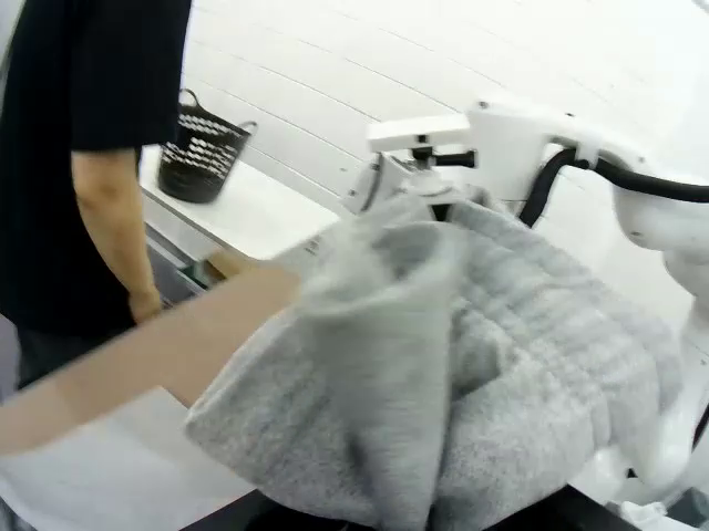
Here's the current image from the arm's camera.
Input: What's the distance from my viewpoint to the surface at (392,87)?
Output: 1689 mm
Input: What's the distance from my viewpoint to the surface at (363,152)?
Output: 1770 mm
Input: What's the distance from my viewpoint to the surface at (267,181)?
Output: 1378 mm
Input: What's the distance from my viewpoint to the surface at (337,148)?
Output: 1794 mm
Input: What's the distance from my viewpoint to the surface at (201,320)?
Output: 608 mm
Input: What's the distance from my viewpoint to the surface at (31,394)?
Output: 342 mm
